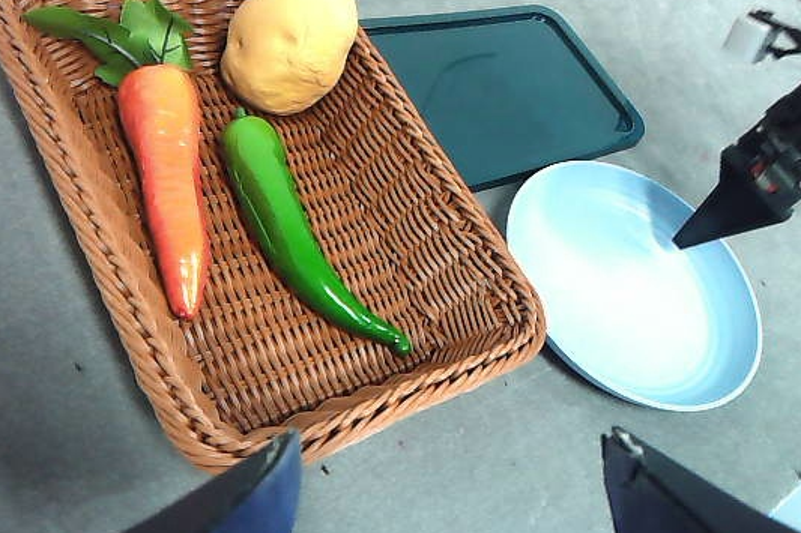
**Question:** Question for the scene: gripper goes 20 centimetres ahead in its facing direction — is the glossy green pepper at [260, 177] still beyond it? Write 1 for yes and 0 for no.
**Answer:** 1

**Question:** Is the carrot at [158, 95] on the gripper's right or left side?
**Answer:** Hmm, left.

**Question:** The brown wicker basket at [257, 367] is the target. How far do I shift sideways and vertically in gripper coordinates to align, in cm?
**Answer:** The in-plane displacement from the gripper axis to the brown wicker basket at [257, 367] amounts to 9.7 centimetres left and 7.1 centimetres down.

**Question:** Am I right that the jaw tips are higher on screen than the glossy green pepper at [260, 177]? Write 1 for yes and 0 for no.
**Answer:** 0.

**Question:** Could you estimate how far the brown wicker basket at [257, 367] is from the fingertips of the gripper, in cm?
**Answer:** The brown wicker basket at [257, 367] is 22.6 centimetres away.

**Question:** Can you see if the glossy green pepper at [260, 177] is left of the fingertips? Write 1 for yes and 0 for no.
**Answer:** 1

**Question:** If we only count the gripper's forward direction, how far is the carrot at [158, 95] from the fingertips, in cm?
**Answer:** Still 24.8 centimetres.

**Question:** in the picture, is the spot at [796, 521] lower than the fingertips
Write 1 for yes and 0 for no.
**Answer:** 1.

